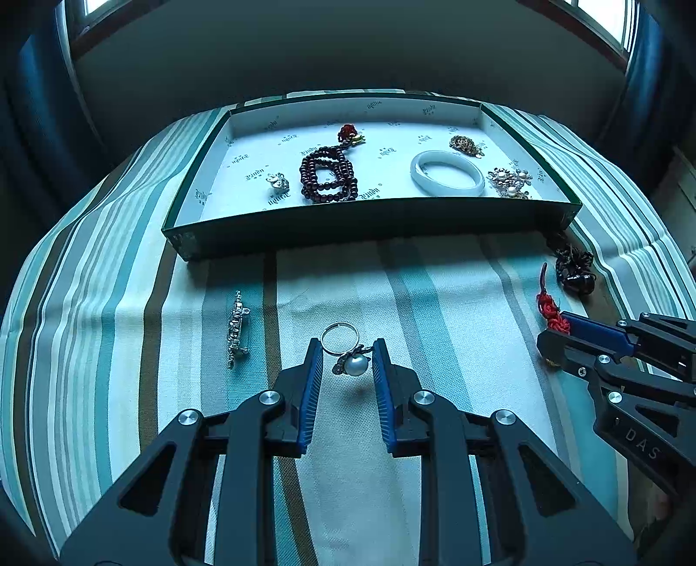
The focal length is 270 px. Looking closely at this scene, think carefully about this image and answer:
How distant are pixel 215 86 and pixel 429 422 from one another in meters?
0.697

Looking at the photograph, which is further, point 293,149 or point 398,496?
point 293,149

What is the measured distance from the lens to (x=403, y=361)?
134 mm

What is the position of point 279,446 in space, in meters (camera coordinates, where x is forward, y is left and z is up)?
(0.063, 0.019, -0.045)

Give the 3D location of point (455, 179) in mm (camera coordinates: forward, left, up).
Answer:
(218, -97, 95)

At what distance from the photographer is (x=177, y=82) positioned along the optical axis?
422 mm

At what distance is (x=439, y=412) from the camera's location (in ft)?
0.229

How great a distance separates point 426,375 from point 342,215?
101mm

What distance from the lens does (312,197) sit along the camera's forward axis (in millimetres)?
190

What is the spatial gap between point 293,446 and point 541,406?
0.139 metres

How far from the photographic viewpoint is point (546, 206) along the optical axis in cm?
15.8

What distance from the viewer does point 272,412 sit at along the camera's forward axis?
0.072 m

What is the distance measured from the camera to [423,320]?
14.6 centimetres

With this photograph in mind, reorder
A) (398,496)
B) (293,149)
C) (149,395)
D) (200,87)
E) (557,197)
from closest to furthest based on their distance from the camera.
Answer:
(398,496) < (149,395) < (557,197) < (293,149) < (200,87)

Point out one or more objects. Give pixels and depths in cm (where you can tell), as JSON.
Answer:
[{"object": "gold trinket", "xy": [466, 145], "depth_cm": 24.1}, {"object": "striped cloth", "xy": [435, 305], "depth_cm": 15.1}, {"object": "dark bead string", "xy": [327, 174]}, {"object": "pearl ring", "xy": [347, 354]}, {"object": "white bangle", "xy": [447, 177]}, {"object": "green tray", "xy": [370, 222], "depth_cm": 16.3}]

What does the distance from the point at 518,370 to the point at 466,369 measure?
0.035 metres

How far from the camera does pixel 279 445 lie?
63 millimetres

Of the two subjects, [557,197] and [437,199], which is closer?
[437,199]
